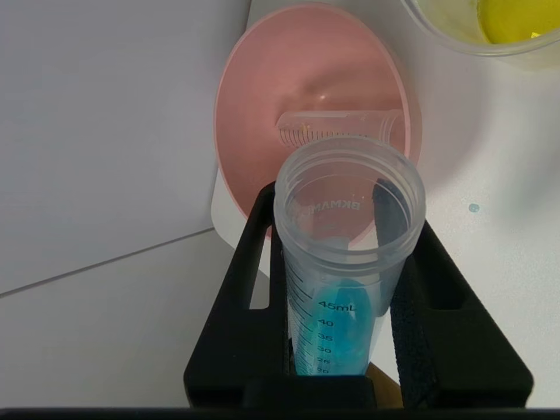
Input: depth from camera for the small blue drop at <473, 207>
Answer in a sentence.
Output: I'd say 247 mm.
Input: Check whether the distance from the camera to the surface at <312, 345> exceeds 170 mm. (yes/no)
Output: No
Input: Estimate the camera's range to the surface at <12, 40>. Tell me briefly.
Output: Roughly 222 mm.
